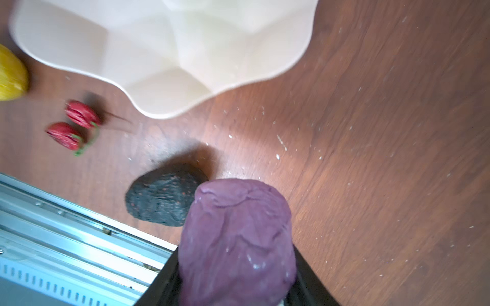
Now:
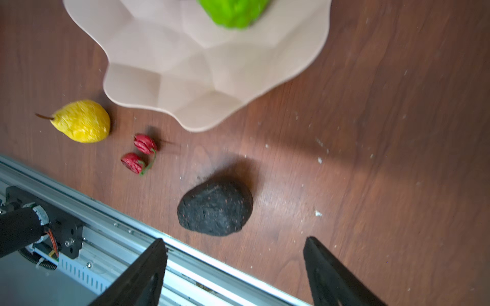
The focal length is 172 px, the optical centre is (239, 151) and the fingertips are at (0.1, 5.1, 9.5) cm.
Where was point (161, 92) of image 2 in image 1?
[108, 55]
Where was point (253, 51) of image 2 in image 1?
[227, 32]
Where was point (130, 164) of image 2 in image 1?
[61, 138]
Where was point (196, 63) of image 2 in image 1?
[157, 27]
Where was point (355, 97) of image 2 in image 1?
[317, 103]
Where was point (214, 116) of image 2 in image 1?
[178, 103]
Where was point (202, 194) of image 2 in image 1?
[156, 184]
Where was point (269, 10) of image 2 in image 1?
out of view
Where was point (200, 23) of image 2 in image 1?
out of view
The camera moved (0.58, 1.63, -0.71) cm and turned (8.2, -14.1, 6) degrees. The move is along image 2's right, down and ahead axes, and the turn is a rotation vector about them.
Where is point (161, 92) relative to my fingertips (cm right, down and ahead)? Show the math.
Same point in image 1: (108, 55)
Lens distortion: small
Without the rotation = (108, 55) rotated by (-8.2, 14.1, -6) degrees = (164, 105)
Disparity in y = 105 - 92 = 13 px
Pixels from centre = 105 - 151 = -46 px
Depth = (focal length · move down - pixels from centre · move ahead) / disparity = (172 · 1.63 - (-46) · (-0.71)) / 13 = (280.36 - 32.66) / 13 = 247.7 / 13 = 19.1 cm
Right of the camera ≈ -8.5 cm
Down from the camera ≈ -6.0 cm
Offset = (right, down, depth) - fingertips = (-8.5, -6.0, 19.1) - (0.1, 5.1, 9.5) = (-8.6, -11.1, 9.6) cm
Would closing now pinch that exact spot? no
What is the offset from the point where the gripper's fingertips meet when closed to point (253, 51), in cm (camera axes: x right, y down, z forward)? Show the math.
Same point in image 1: (227, 32)
Lens distortion: small
Without the rotation = (227, 32) rotated by (-8.2, 14.1, -6) degrees = (259, 64)
Disparity in y = 64 - 51 = 13 px
Pixels from centre = 64 - 151 = -87 px
Depth = (focal length · move down - pixels from centre · move ahead) / disparity = (172 · 1.63 - (-87) · (-0.71)) / 13 = (280.36 - 61.77) / 13 = 218.59 / 13 = 16.8 cm
Right of the camera ≈ 1.4 cm
Down from the camera ≈ -9.1 cm
Offset = (right, down, depth) - fingertips = (1.4, -9.1, 16.8) - (0.1, 5.1, 9.5) = (1.3, -14.2, 7.3) cm
Would closing now pinch that exact spot? no
